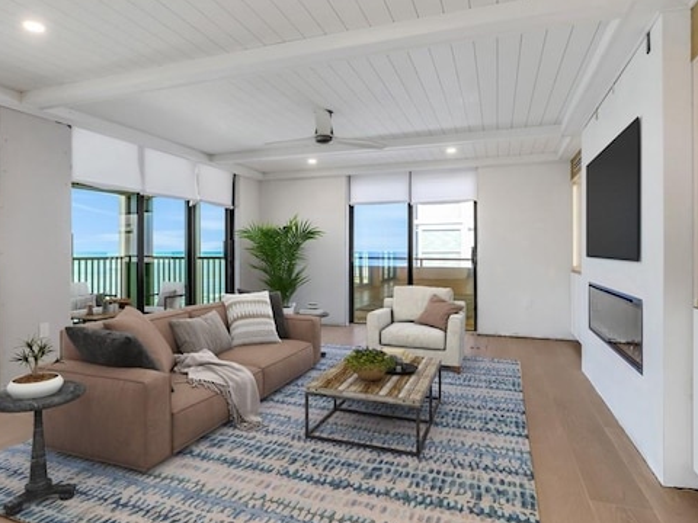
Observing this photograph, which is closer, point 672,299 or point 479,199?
point 672,299

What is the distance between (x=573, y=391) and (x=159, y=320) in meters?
3.55

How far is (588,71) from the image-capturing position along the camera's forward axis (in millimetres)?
3320

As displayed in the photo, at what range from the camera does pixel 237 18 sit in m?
2.61

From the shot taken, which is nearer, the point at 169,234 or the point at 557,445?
the point at 557,445

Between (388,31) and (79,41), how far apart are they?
208 cm

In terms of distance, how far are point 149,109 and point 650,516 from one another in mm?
4934

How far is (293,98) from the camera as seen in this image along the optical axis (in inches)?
158

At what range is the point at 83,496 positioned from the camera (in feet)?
6.74

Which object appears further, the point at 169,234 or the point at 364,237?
the point at 364,237

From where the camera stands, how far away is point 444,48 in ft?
10.0

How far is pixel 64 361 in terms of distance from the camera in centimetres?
260

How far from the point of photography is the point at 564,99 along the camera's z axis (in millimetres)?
4066

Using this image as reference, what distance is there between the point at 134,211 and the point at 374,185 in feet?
12.0

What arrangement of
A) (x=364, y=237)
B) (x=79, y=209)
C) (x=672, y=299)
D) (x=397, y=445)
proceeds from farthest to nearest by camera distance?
(x=364, y=237), (x=79, y=209), (x=397, y=445), (x=672, y=299)

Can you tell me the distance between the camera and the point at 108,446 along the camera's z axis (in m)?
2.31

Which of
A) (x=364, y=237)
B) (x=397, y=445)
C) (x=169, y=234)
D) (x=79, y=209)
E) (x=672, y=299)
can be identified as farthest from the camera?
(x=364, y=237)

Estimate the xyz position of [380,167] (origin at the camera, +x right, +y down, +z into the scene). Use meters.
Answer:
(0.49, -1.48, 6.83)

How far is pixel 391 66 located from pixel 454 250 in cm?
398

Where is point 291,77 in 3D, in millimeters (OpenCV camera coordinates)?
(-479, -1516, 3555)

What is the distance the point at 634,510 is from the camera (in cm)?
205

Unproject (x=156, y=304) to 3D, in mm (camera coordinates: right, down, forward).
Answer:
(-2625, 585, 5710)

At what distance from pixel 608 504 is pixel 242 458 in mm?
1926
